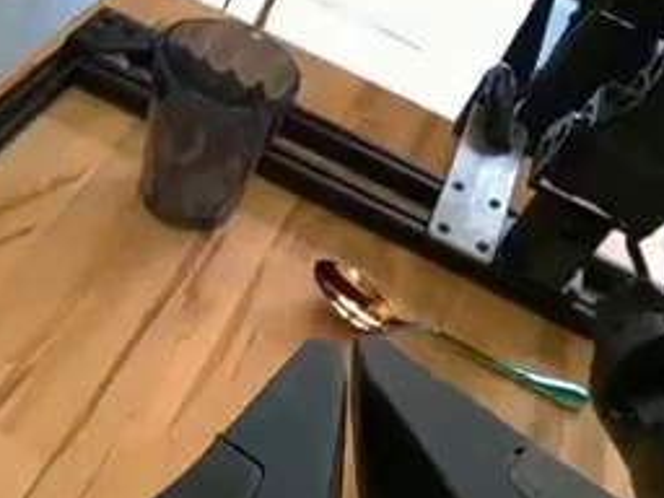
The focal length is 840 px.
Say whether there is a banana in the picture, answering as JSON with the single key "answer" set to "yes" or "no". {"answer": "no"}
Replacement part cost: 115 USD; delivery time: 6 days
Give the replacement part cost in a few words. 115 USD
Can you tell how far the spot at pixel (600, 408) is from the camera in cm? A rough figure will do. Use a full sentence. The distance between the lens and the spot at pixel (600, 408) is 30 centimetres.
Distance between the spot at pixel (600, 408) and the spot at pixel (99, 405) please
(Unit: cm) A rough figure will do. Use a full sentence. The actual distance between the spot at pixel (600, 408) and the spot at pixel (99, 405) is close to 26 centimetres.
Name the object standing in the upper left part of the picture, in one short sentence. It is a translucent dark cup.
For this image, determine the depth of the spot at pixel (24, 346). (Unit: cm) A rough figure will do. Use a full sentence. The camera's distance to the spot at pixel (24, 346) comes out to 45 centimetres.
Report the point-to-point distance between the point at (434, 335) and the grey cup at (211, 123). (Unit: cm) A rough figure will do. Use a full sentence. The point at (434, 335) and the grey cup at (211, 123) are 20 centimetres apart.
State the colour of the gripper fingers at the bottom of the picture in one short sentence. The gripper fingers are dark grey.
